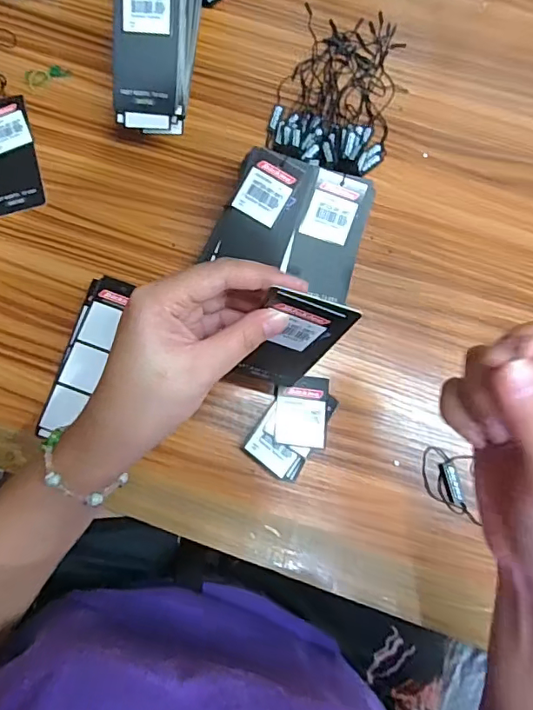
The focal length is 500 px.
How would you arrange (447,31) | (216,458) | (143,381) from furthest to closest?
(447,31) → (216,458) → (143,381)

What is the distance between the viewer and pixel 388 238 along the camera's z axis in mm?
419

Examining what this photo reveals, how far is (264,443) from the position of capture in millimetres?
383

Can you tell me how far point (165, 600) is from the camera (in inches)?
16.21

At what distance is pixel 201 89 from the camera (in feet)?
1.38

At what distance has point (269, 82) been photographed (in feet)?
1.40

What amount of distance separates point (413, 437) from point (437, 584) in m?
0.10

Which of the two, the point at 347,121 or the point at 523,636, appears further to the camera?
the point at 347,121

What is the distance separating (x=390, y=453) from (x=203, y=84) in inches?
13.83

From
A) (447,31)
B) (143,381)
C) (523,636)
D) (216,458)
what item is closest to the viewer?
(143,381)

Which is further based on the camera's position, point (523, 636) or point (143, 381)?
point (523, 636)

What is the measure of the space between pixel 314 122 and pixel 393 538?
33.6cm

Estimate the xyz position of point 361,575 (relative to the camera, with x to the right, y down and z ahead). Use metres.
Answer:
(0.066, 0.153, 0.398)

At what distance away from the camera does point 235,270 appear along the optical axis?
0.789ft

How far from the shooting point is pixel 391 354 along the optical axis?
0.41m

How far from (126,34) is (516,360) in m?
0.34

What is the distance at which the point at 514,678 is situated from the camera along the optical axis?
0.915ft

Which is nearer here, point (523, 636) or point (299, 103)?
point (523, 636)

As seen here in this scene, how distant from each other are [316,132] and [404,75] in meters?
0.11

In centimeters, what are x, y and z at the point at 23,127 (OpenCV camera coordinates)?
(-21.3, -19.9, 40.0)

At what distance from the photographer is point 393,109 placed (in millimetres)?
429

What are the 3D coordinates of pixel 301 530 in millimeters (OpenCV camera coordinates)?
(24, 123, 394)

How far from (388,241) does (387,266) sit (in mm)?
23
